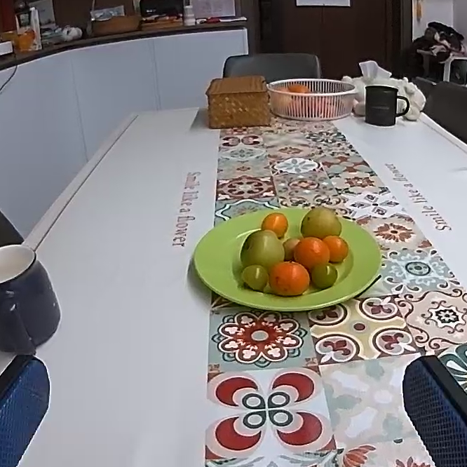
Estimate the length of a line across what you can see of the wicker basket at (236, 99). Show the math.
Real size ~ 15.0 cm
Edges: (208, 103), (268, 100)
Size in pixels = sqrt((268 - 208)**2 + (103 - 100)**2) = 60 px
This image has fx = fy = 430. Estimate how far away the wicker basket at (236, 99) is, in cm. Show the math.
Distance from the camera = focal length * real size / size in pixels = 430 * 15.0 / 60 = 107.5 cm
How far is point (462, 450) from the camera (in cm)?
7.3
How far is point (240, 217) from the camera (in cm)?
58.1
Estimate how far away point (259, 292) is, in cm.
44.3
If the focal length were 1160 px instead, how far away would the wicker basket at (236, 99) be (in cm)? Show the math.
Distance from the camera = focal length * real size / size in pixels = 1160 * 15.0 / 60 = 290.0 cm
